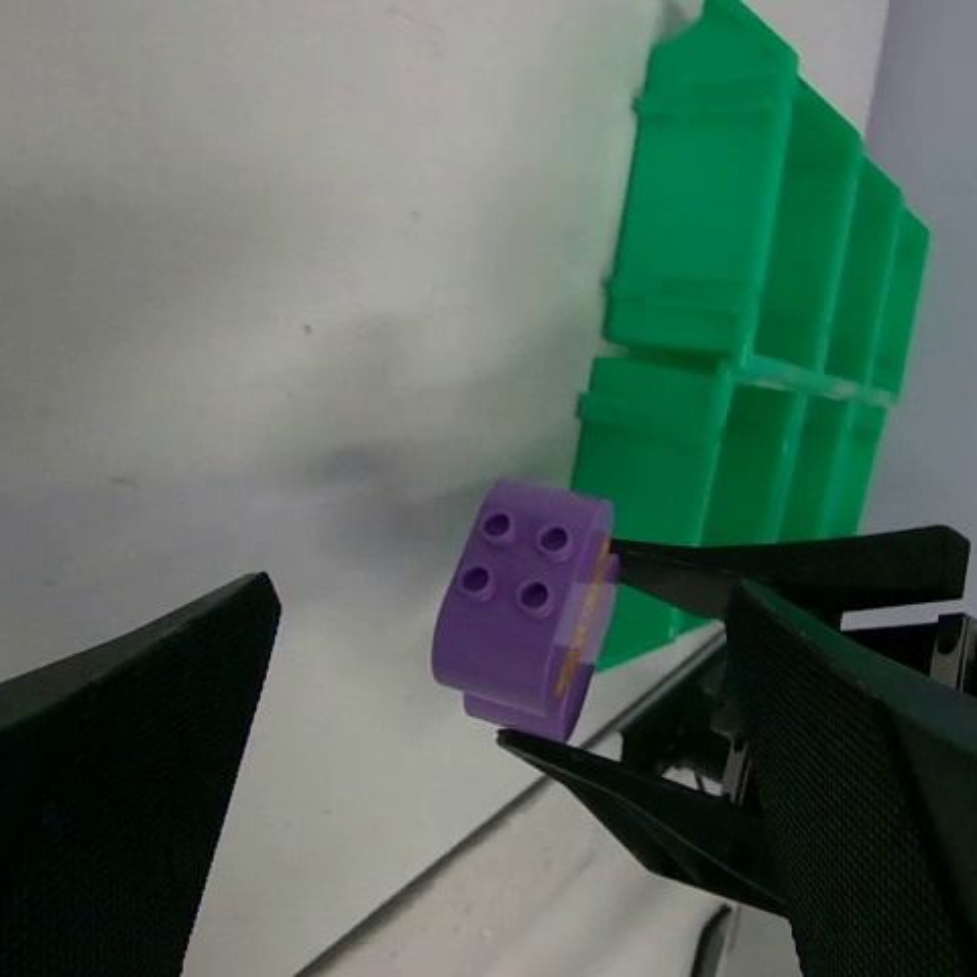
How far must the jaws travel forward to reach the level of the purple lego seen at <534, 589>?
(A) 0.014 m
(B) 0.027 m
(B)

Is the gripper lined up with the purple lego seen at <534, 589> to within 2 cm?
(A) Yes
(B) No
(B)

